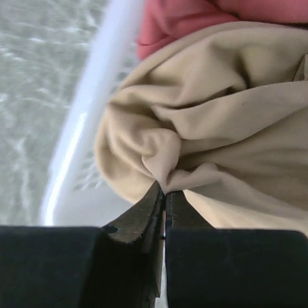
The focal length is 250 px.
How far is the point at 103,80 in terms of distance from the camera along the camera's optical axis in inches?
6.29

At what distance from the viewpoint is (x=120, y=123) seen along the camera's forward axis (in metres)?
0.139

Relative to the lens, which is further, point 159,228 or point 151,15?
point 151,15

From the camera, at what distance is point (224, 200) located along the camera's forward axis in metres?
0.130

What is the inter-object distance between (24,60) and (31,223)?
0.732ft

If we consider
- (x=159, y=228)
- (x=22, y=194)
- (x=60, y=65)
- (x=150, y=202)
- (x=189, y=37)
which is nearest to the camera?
(x=159, y=228)

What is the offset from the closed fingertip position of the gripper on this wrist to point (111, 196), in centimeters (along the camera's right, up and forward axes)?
(-4.6, -2.0, 8.2)

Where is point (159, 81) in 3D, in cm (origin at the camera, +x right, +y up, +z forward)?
(0.3, 4.0, 13.7)

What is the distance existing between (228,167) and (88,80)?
101 millimetres

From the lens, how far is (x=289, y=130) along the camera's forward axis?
0.399ft

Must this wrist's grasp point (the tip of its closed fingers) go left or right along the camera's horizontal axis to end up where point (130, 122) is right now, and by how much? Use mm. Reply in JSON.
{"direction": "left", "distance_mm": 21}

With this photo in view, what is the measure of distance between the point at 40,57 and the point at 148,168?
0.859 ft

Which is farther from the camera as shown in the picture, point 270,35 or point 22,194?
point 22,194

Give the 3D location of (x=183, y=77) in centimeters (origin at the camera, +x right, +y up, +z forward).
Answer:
(1.5, 3.9, 12.8)

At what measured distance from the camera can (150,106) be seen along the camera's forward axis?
0.138 metres

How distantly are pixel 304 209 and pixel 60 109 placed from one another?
284 mm

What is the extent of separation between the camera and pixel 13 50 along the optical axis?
0.336 metres

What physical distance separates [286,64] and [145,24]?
0.078 metres

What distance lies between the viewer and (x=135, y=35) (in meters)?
0.150

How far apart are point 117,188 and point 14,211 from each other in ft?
0.978

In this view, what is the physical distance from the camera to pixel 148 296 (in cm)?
7.5

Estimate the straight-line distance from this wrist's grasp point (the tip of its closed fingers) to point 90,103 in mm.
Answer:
71

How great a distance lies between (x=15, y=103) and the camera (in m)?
0.350

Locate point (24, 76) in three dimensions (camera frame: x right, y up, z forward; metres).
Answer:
(-0.165, 0.100, 0.335)

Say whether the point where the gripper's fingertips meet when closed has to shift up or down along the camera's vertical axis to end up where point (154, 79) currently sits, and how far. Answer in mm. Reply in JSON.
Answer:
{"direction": "up", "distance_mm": 58}

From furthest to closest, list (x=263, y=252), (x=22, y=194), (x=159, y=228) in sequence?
(x=22, y=194)
(x=159, y=228)
(x=263, y=252)
